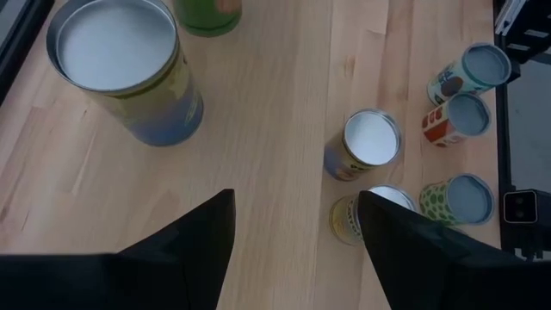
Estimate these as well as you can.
to avoid bumping into the small grey-topped metal can located at (477, 72), should the gripper go left or right?
=> left
Gripper fingertips to the green-dotted can located at (456, 201), straight line: more than 20 cm?
=> yep
Does moving the gripper forward 10 cm result in the fingertips passing the small grey-topped metal can located at (477, 72)?
=> nope
Avoiding the small grey-topped metal can located at (477, 72): gripper up or down in frame?
=> down
